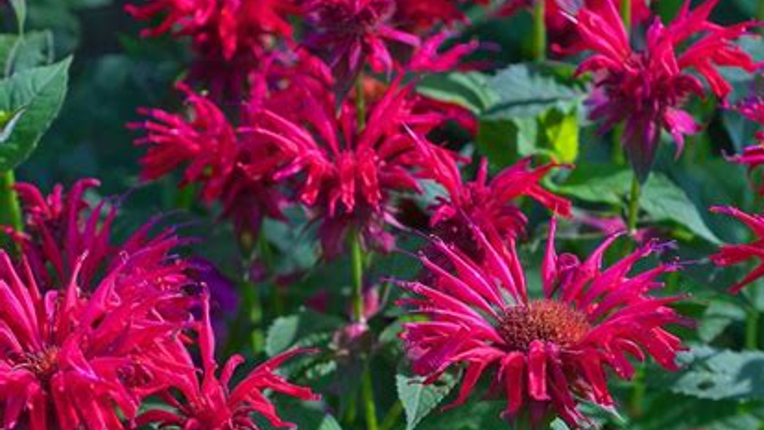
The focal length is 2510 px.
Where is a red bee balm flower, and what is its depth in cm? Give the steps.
Location: (536, 327)
Edges: (410, 323), (680, 342)
Size in pixels = √((680 − 410)² + (342 − 323)²) = 271 px
Real size ≈ 6.4 cm
Depth = focal length × real size / size in pixels = 2510 × 6.4 / 271 = 59.3 cm
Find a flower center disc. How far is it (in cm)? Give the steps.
Location: (543, 325)
Edges: (499, 325), (587, 325)
Size in pixels = 587 − 499 = 88 px
Real size ≈ 2.1 cm
Depth = focal length × real size / size in pixels = 2510 × 2.1 / 88 = 59.9 cm
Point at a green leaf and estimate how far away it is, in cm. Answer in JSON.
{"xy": [739, 379], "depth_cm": 69.2}
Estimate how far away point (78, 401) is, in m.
0.58
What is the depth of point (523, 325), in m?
0.59
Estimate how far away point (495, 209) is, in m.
0.65
